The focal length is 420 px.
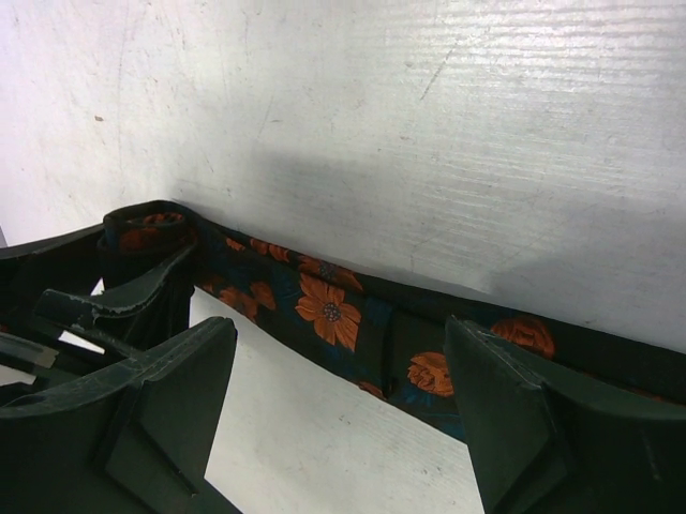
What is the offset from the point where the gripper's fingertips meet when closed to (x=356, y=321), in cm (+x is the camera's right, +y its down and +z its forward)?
(1.0, 1.1, 4.0)

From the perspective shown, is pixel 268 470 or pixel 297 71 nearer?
pixel 297 71

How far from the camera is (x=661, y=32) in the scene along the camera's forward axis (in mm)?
105

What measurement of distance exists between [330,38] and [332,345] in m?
0.135

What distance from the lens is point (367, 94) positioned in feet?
0.535

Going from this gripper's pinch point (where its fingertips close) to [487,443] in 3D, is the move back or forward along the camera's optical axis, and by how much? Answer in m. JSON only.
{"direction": "back", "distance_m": 0.039}

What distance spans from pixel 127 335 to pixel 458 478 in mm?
168

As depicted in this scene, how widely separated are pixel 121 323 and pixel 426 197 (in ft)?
0.455

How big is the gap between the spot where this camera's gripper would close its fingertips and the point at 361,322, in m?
0.042

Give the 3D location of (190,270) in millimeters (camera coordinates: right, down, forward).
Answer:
(-90, 9, 252)

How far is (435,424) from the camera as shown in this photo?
0.604 feet

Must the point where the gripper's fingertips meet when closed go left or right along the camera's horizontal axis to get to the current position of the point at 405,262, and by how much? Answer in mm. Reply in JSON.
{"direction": "right", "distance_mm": 30}

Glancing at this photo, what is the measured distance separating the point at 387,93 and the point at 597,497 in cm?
13.7

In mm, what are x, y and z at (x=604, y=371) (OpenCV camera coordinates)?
(85, 37, 135)

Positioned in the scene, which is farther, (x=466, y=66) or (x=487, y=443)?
(x=466, y=66)

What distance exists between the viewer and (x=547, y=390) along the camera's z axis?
0.264ft

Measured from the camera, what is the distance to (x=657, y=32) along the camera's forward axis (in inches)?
4.17

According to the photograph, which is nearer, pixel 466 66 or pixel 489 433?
pixel 489 433

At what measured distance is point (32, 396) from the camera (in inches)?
3.01

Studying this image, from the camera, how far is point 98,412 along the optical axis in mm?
68

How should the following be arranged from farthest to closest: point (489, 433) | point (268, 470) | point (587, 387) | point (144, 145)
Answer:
point (268, 470), point (144, 145), point (489, 433), point (587, 387)

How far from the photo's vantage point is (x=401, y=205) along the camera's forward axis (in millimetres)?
170

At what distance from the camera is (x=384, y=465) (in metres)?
0.233

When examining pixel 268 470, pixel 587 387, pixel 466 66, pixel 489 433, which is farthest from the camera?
pixel 268 470

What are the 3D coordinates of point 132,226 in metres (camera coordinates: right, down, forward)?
(-0.113, -0.016, 0.227)

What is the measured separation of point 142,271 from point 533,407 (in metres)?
0.208

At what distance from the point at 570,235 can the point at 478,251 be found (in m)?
0.032
